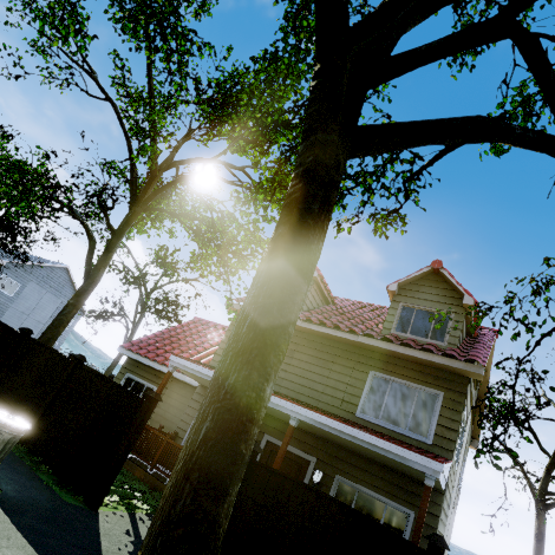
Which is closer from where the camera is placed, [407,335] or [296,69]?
[296,69]

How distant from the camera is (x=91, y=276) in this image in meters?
16.1

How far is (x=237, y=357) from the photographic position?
126 inches

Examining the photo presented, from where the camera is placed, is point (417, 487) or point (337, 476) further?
point (337, 476)

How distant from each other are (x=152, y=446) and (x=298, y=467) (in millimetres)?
4159

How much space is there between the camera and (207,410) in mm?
3033

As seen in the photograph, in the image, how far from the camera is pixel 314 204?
3.47m

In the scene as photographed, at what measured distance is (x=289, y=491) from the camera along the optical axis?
5889 mm

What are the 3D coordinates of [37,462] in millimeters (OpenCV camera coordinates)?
(-5091, 3911, 7838)

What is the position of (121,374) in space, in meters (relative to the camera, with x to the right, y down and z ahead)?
(-6.82, 4.24, 16.22)

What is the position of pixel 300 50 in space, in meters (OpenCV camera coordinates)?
(0.53, -5.26, 8.64)

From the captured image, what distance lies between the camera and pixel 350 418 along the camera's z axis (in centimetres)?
1096

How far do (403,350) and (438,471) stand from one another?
3.62m

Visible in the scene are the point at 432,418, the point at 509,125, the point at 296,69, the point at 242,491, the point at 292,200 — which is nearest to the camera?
the point at 292,200

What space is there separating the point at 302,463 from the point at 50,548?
719 centimetres

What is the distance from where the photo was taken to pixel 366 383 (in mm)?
11333

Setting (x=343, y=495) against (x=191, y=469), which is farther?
(x=343, y=495)

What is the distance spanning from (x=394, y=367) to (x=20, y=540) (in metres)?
9.40

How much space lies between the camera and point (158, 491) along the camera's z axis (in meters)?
9.70

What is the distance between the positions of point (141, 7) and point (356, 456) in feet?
46.4

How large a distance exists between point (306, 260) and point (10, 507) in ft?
18.6

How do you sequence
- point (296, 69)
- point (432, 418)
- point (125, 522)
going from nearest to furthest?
1. point (125, 522)
2. point (296, 69)
3. point (432, 418)

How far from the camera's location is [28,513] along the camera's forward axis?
547cm
